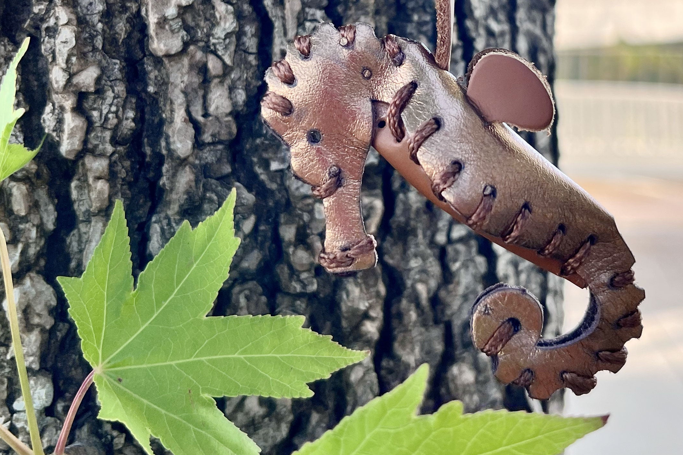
Longest visible extent of the leather seahorse body at <453, 181>? Give it in inches. Tell me briefly.
About 3.7 in, I think.
Any idea how far the green vine stem at <16, 343> is from the leather seahorse body at <453, 181>? Give it in inches. Tell me briefly.
They're about 3.9 in apart.
